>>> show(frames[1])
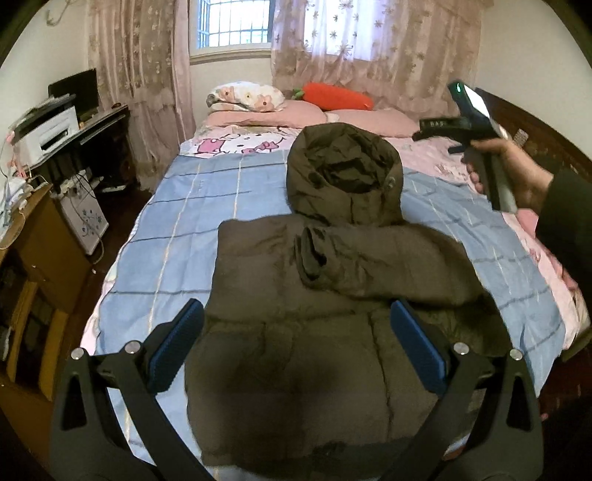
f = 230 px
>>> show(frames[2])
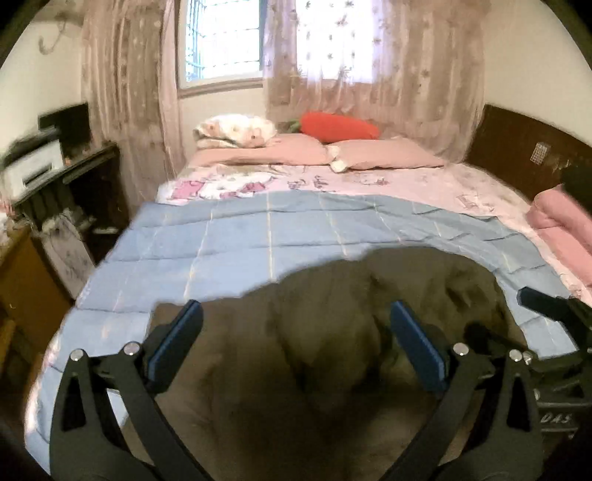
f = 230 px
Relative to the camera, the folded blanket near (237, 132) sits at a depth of 0.955 meters.
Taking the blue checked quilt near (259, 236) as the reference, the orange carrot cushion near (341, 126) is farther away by 0.659 meters.
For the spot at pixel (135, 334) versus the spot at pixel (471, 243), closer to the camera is the spot at pixel (135, 334).
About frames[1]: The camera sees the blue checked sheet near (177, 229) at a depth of 0.522 meters.
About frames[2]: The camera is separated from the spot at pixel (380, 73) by 1.083 meters.
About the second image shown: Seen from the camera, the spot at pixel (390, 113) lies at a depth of 1.238 meters.
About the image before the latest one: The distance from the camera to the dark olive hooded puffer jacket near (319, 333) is 0.334 meters.
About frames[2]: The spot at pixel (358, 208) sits 0.655 meters from the camera.
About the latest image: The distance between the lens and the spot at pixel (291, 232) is 0.545 meters.
